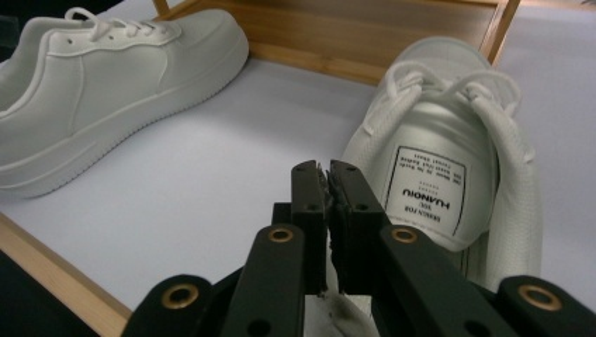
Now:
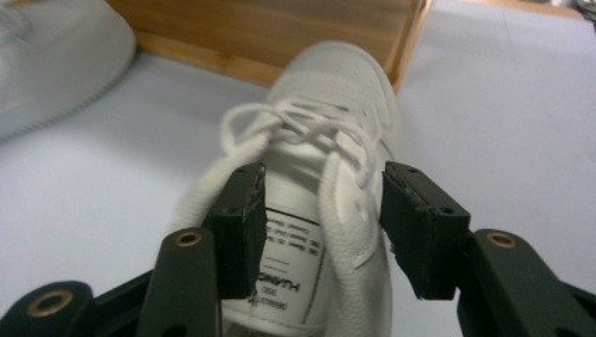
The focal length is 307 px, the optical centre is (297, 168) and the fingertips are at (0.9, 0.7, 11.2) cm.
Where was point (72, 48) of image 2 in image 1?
[209, 49]
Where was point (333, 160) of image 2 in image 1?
[480, 100]
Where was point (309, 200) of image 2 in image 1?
[446, 144]
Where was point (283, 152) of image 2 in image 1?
[419, 111]
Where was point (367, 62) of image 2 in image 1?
[470, 51]
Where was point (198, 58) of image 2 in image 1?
[303, 60]
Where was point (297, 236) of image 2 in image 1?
[441, 169]
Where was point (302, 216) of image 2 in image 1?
[443, 155]
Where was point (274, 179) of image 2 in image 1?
[415, 129]
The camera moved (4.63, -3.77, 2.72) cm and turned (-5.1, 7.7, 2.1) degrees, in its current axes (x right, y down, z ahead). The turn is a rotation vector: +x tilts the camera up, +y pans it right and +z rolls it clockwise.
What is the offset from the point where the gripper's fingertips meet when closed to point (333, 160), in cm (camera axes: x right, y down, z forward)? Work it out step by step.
In image 1: (480, 100)
Lens distortion: small
Corrected for the turn = (480, 100) rotated by (5.1, -7.7, -2.1) degrees = (429, 71)
Disparity in x = 429 - 333 = 96 px
Pixels from centre = 429 - 297 = 132 px
Depth = (focal length · move right - pixels from centre · move ahead) / disparity = (307 · 4.63 - 132 · 2.72) / 96 = (1421.41 - 359.04) / 96 = 1062.37 / 96 = 11.1 cm
Right of the camera = (x - centre x) · depth / focal length = (333 - 297) · 11.1 / 307 = 1.3 cm
Down from the camera = (y - centre y) · depth / focal length = (160 - 168) · 11.1 / 307 = -0.3 cm
Offset = (right, down, depth) - fingertips = (1.3, -0.3, 11.1) - (0.9, 0.7, 11.2) = (0.4, -1.0, -0.1) cm
Would the fingertips close on that exact spot? yes
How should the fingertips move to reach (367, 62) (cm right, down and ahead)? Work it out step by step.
In image 1: (470, 51)
Lens distortion: small
Corrected for the turn = (470, 51) rotated by (5.1, -7.7, -2.1) degrees = (420, 22)
Disparity in x = 420 - 367 = 53 px
Pixels from centre = 420 - 297 = 123 px
Depth = (focal length · move right - pixels from centre · move ahead) / disparity = (307 · 4.63 - 123 · 2.72) / 53 = (1421.41 - 334.56) / 53 = 1086.85 / 53 = 20.5 cm
Right of the camera = (x - centre x) · depth / focal length = (367 - 297) · 20.5 / 307 = 4.7 cm
Down from the camera = (y - centre y) · depth / focal length = (62 - 168) · 20.5 / 307 = -7.1 cm
Offset = (right, down, depth) - fingertips = (4.7, -7.1, 20.5) - (0.9, 0.7, 11.2) = (3.8, -7.8, 9.3) cm
Would the fingertips close on that exact spot? no
